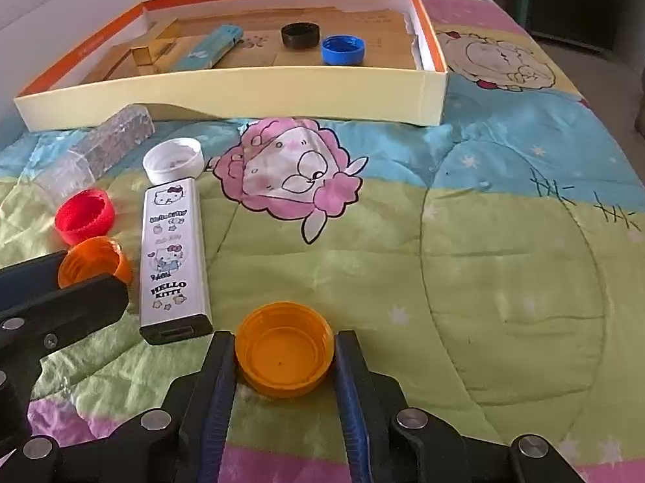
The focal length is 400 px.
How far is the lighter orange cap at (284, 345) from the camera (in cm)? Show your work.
Real size ≈ 3.0 cm
Edges: (284, 301), (284, 398)
Size in the image = 398 - 301 = 97 px
Distance = focal length × real size / size in the image = 400 × 3.0 / 97 = 12.4 cm
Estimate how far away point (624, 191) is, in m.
0.164
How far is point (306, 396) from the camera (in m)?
0.119
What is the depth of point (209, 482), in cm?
6.9
